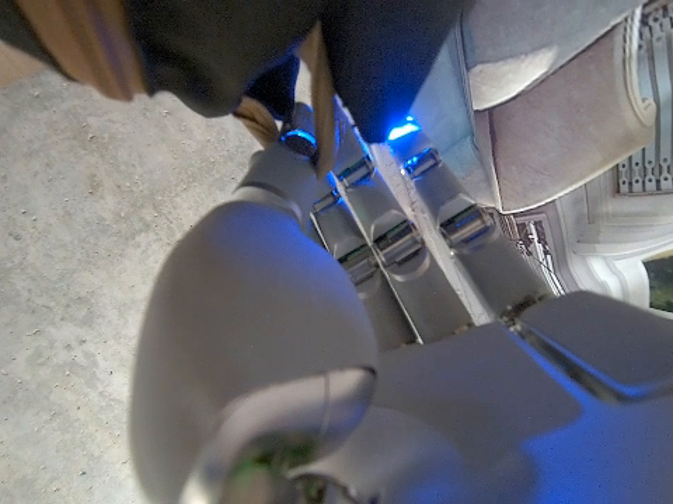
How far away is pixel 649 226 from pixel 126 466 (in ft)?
3.227

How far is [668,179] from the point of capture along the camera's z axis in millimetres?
377

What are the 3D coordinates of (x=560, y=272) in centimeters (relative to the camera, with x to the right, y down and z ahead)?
(36.4, 3.2, 53.2)

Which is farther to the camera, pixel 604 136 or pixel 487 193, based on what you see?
pixel 487 193

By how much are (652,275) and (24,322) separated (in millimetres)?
1063

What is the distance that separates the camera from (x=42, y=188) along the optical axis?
55.0cm

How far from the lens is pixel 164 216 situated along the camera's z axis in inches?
25.73

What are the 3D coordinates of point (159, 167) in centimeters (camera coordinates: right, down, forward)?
(-37.7, -16.4, 64.6)

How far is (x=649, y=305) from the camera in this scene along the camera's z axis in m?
0.516

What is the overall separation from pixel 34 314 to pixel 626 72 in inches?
37.52

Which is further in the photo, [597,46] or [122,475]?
[122,475]

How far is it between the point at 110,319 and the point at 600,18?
2.839ft

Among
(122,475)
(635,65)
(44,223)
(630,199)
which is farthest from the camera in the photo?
(122,475)

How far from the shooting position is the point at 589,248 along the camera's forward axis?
0.477 m

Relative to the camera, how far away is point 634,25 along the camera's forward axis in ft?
1.167

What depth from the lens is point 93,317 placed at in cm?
59.3

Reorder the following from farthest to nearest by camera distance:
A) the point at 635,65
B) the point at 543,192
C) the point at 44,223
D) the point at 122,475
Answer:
the point at 122,475 → the point at 44,223 → the point at 543,192 → the point at 635,65

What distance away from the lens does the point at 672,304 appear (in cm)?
49.0

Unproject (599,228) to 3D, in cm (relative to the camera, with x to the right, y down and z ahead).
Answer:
(36.2, -2.8, 45.5)

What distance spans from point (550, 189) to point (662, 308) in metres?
0.246

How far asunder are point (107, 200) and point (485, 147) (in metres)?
0.701

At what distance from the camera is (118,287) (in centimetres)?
61.4

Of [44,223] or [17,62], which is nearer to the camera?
[17,62]
